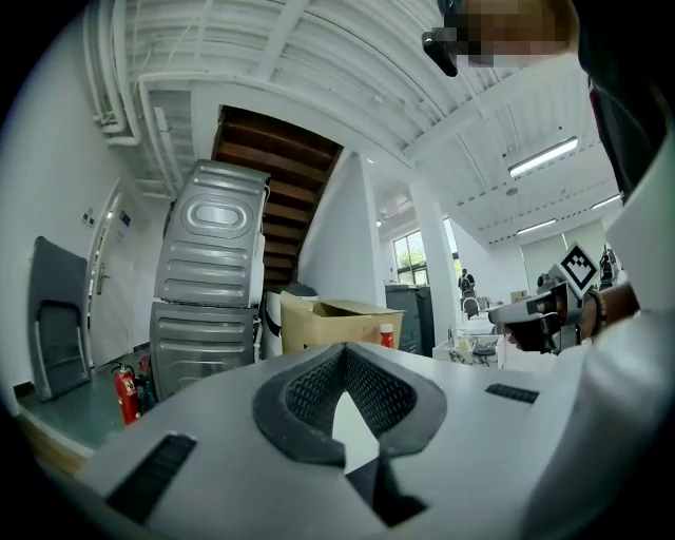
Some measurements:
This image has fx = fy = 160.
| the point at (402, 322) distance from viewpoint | 52.4 in |
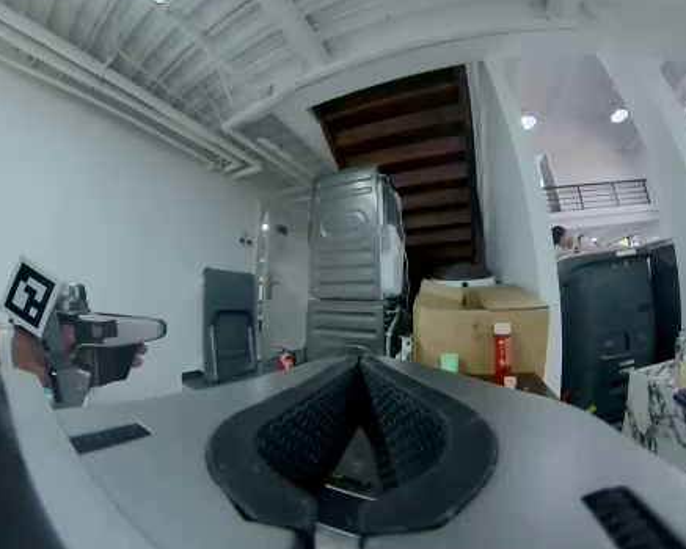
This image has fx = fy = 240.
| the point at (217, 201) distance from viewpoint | 93.2 in |
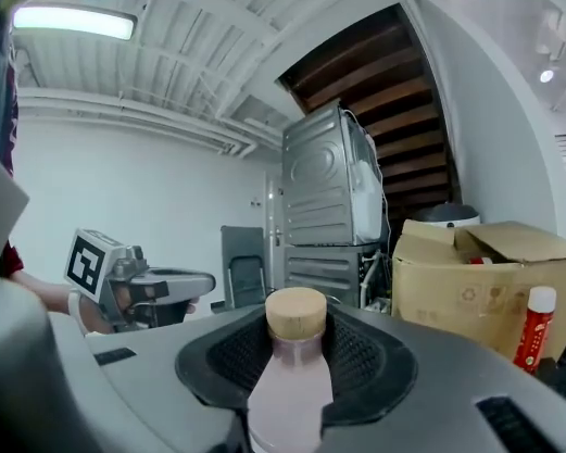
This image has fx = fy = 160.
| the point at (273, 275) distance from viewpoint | 100.5 in |
